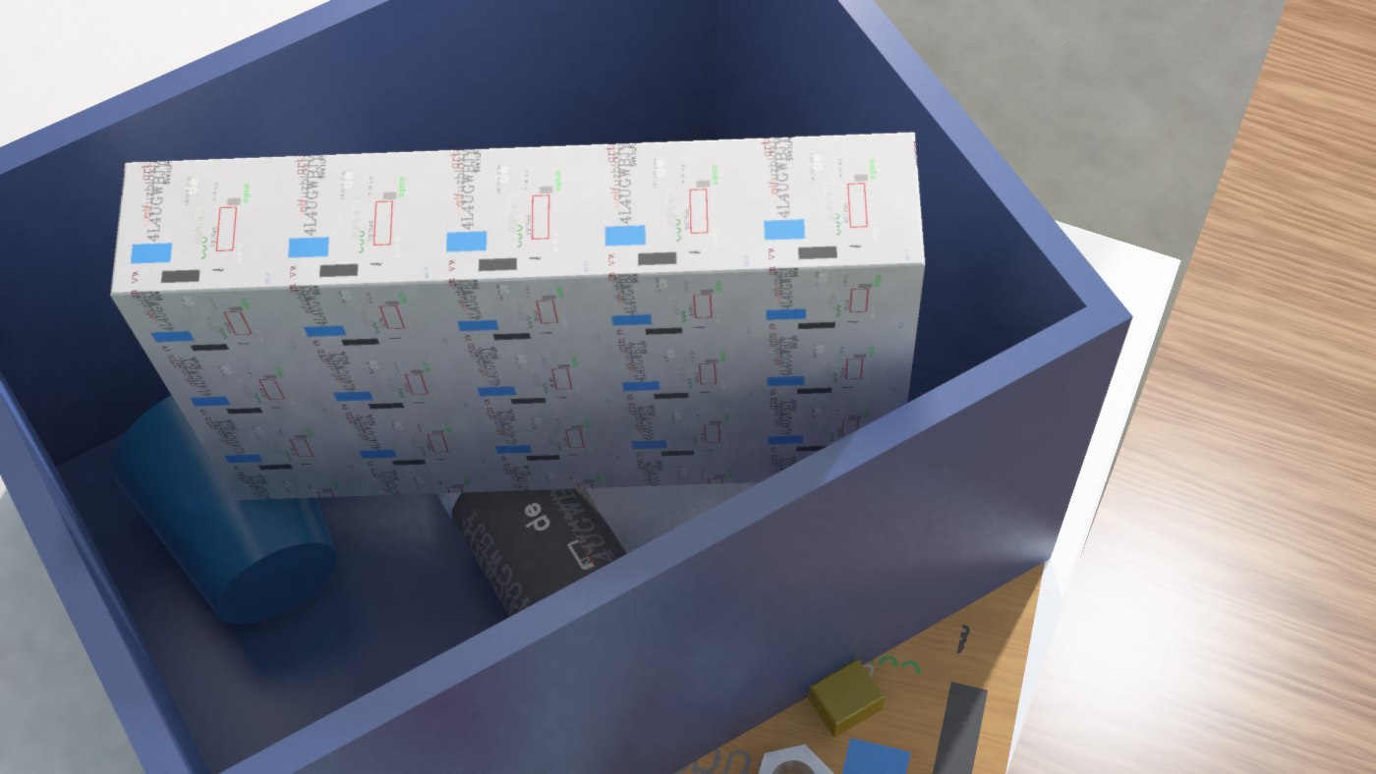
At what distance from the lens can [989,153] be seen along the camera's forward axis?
848mm

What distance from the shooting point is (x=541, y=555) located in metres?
0.935

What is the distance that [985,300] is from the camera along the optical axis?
89.6cm

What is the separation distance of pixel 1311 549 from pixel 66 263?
129.3 cm

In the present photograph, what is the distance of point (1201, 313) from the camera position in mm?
2008

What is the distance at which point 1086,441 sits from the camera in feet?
2.938

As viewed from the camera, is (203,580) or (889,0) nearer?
(203,580)

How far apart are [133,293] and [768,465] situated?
28.6 cm

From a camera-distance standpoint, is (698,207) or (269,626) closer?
(698,207)

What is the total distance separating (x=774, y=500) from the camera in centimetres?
77.1

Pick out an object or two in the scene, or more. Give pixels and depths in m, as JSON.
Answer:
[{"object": "block", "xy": [846, 697], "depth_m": 0.948}, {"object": "cup", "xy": [218, 528], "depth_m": 0.928}]

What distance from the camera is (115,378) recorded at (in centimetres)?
99.4

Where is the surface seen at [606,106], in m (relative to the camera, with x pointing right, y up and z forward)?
(-0.040, 0.138, 1.036)

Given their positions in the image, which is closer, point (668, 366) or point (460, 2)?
point (668, 366)

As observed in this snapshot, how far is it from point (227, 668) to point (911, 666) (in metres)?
0.316

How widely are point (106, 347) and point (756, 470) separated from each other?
0.309 meters

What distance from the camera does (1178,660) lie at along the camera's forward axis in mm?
1833

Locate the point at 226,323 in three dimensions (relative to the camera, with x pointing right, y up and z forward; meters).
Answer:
(-0.170, 0.023, 0.777)
